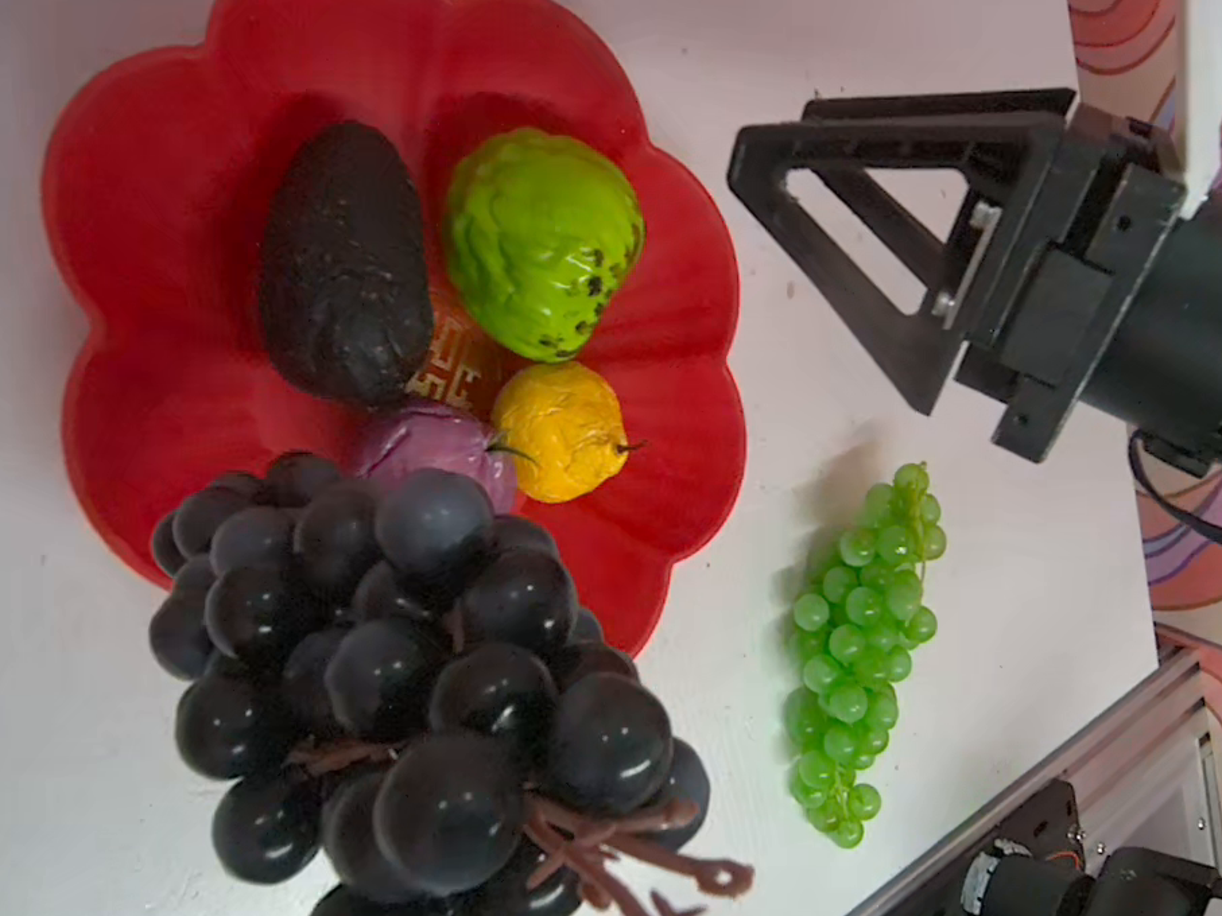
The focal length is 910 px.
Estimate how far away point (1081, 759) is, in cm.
64.7
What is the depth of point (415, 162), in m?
0.353
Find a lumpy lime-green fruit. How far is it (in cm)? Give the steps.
Position in the image: (543, 204)
Edge pixels: (479, 324), (588, 146)
Size in the image = sqrt((588 - 479)**2 + (324 - 146)**2) = 209 px
Real size ~ 7.3 cm
Depth = focal length * real size / size in the image = 910 * 7.3 / 209 = 31.8 cm
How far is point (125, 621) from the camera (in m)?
0.303
